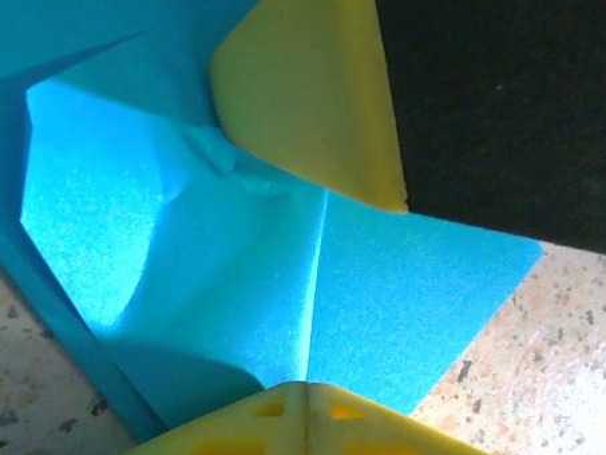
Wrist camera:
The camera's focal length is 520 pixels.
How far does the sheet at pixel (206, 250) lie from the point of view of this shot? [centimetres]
8.8 cm
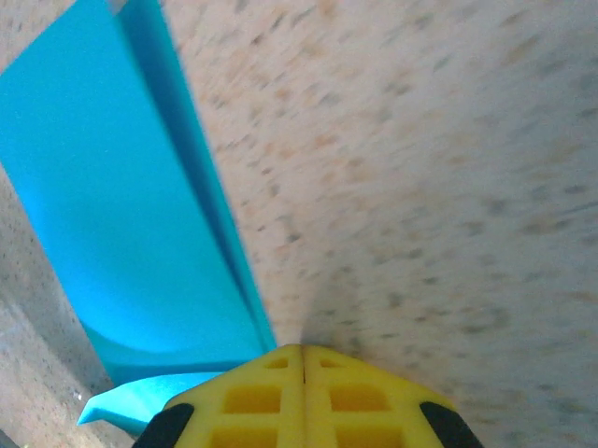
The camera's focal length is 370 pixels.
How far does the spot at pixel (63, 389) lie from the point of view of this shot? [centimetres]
21.4 cm
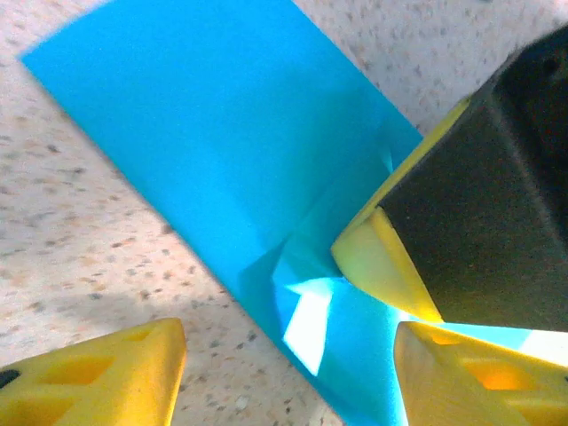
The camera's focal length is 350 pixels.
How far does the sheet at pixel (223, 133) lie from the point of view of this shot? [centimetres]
12.9 cm
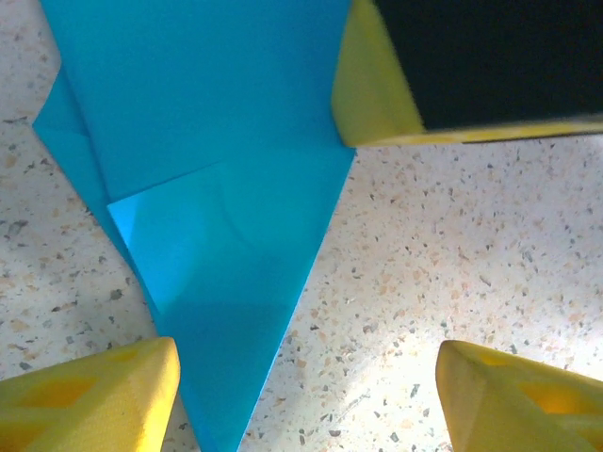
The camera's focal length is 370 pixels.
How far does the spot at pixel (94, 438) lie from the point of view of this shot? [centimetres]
6.0 cm
